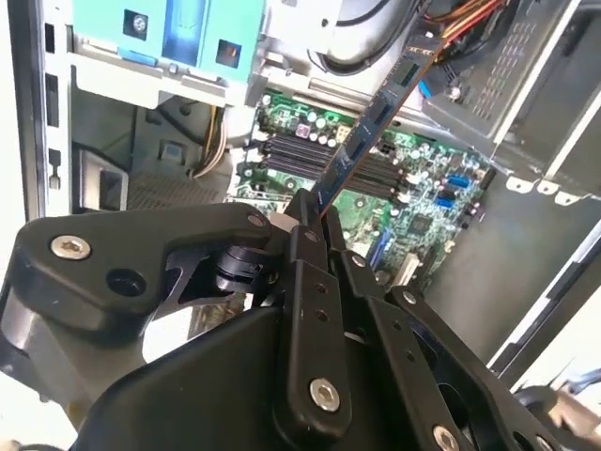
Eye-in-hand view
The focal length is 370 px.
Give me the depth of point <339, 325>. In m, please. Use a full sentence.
Along the camera's viewing axis, point <339, 325> is 0.082 m out.
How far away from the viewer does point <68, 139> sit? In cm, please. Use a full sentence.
The estimated depth of point <68, 139> from the camera is 19.6 cm.
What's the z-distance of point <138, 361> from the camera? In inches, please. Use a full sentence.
From where the picture was taken, point <138, 361> is about 2.7 in away.
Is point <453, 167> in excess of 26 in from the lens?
no
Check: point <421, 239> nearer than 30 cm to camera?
no
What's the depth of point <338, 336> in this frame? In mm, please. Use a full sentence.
The z-distance from the camera to point <338, 336> is 78 mm.
